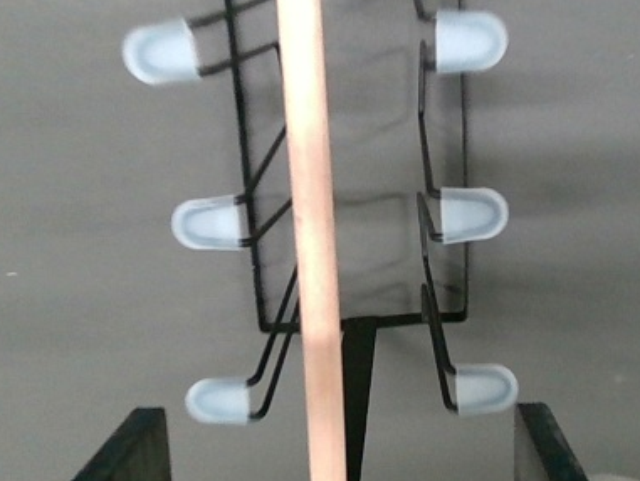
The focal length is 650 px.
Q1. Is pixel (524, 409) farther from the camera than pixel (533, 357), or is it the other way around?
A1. pixel (533, 357)

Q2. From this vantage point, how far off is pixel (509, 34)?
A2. roughly 0.357 meters

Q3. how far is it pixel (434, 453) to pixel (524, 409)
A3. roughly 0.325 meters

